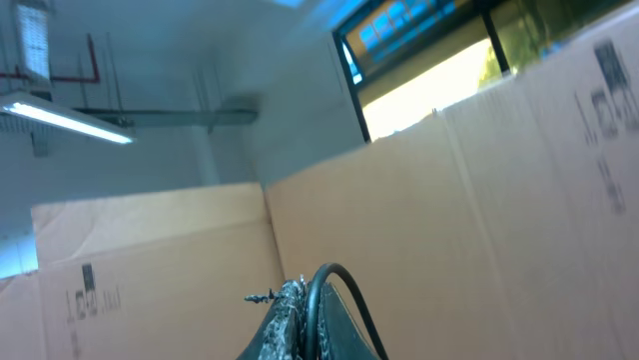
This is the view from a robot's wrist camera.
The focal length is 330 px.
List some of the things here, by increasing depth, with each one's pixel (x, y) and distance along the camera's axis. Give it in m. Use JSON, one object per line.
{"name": "brown cardboard panel", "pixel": [584, 101], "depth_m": 0.453}
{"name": "brown cardboard panel", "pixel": [395, 211], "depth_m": 0.724}
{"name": "brown cardboard panel", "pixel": [74, 229], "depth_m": 0.816}
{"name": "brown cardboard panel", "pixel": [168, 299], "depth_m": 0.906}
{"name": "fluorescent light fixture", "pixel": [32, 15], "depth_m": 2.213}
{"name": "fluorescent light fixture", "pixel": [28, 106], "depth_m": 2.374}
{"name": "black framed window", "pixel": [405, 60], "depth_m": 2.523}

